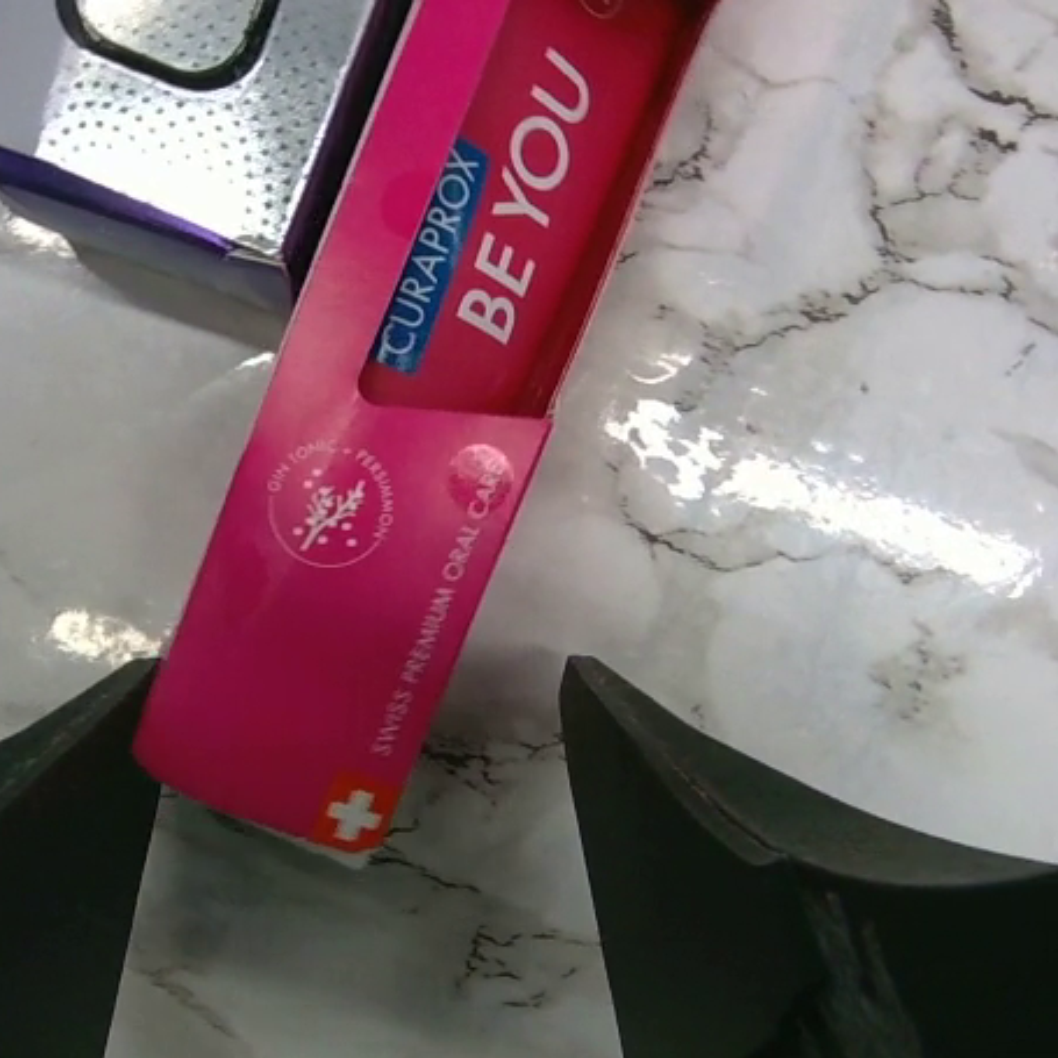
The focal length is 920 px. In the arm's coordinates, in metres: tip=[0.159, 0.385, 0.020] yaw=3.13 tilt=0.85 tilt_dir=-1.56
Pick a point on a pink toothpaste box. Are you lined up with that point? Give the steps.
Pink toothpaste box: pixel (519, 115)
Going straight down, the gripper lands at: (362, 683)
Error right in the picture ≈ 0.023 m
Error up in the picture ≈ 0.078 m
Picture right, in the arm's axes = (cos(yaw), sin(yaw)) = (cos(3.13), sin(3.13)) = (-1.000, 0.012)
Picture up, in the arm's axes = (-sin(yaw), cos(yaw)) = (-0.012, -1.000)
Move = error right × picture right + error up × picture up = 0.023 × (-1.000, 0.012) + 0.078 × (-0.012, -1.000) = (-0.024, -0.078) m
Target = tip + move = (0.159, 0.385) + (-0.024, -0.078) = (0.135, 0.307) m
Length of the move = √((-0.024)² + (-0.078)²) = 0.082 m
Lined up (within 0.02 m)? 0.082 ≥ 0.02, so no
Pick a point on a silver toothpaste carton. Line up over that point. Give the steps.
Silver toothpaste carton: pixel (177, 133)
Going straight down, the gripper lands at: (362, 683)
Error right in the picture ≈ -0.019 m
Error up in the picture ≈ 0.072 m
Picture right, in the arm's axes = (cos(yaw), sin(yaw)) = (cos(3.13), sin(3.13)) = (-1.000, 0.012)
Picture up, in the arm's axes = (-sin(yaw), cos(yaw)) = (-0.012, -1.000)
Move = error right × picture right + error up × picture up = -0.019 × (-1.000, 0.012) + 0.072 × (-0.012, -1.000) = (0.018, -0.072) m
Target = tip + move = (0.159, 0.385) + (0.018, -0.072) = (0.177, 0.313) m
Length of the move = √(0.018² + (-0.072)²) = 0.074 m
Lined up before moving (within 0.02 m)? 0.074 ≥ 0.02, so no
